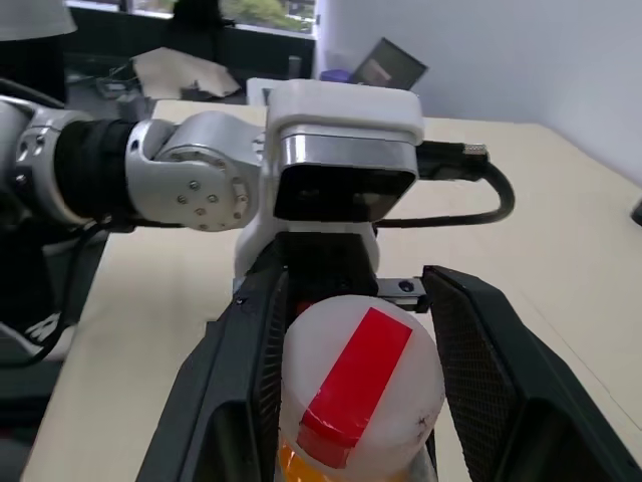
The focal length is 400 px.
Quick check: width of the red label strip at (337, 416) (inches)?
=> 0.4 in
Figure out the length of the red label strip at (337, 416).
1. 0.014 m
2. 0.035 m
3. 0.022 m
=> 2. 0.035 m
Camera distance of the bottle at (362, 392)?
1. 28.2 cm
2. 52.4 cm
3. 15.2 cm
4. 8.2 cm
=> 4. 8.2 cm
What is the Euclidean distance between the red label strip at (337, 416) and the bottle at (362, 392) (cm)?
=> 0.7 cm
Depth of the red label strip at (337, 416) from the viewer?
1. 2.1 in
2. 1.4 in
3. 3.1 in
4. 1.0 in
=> 3. 3.1 in
